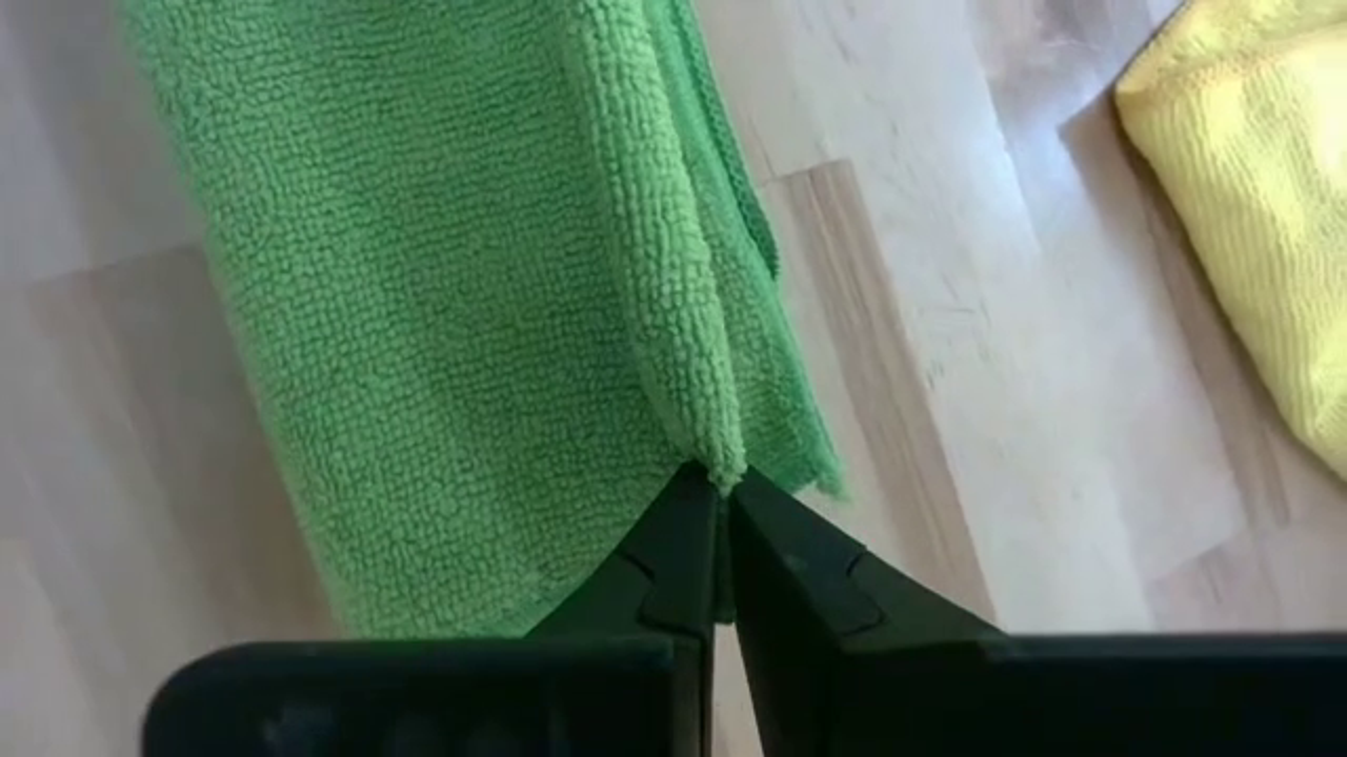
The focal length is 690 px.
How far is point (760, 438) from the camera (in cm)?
14.2
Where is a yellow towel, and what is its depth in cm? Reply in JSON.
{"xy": [1232, 91], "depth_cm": 16.5}
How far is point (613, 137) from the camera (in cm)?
11.6
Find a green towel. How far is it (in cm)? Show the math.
Pixel: (493, 253)
Edge pixels: (240, 346), (743, 172)
Apparent size = sqrt((743 - 240)**2 + (346 - 172)**2) = 532 px
Real size ~ 10.2 cm
Depth = focal length * real size / apparent size = 690 * 10.2 / 532 = 13.2 cm
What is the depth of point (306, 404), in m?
0.12
